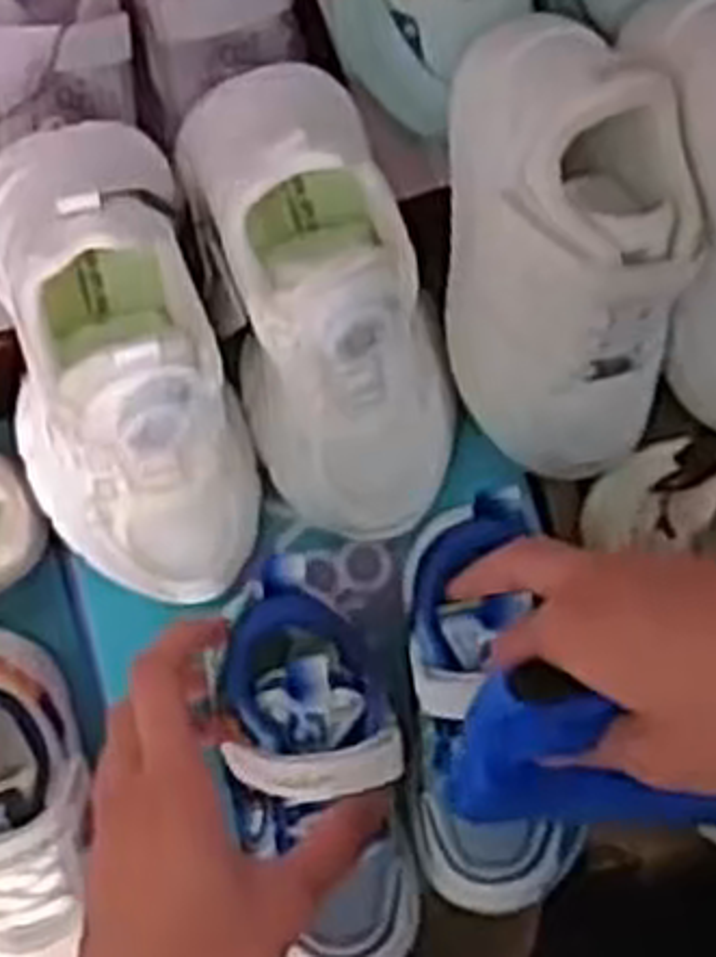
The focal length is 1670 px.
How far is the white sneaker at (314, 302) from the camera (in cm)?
64.3
